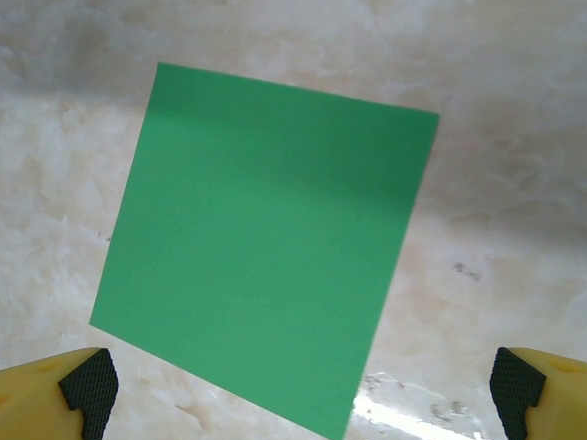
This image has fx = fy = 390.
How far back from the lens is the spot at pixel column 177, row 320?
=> That's 258 millimeters.
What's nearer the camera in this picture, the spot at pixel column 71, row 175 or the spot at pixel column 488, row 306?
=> The spot at pixel column 488, row 306 is in front.
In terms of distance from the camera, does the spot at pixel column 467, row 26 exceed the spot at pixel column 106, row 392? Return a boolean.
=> True
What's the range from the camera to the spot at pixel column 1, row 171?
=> That's 318 millimeters.
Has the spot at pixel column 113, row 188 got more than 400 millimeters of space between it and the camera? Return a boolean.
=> False
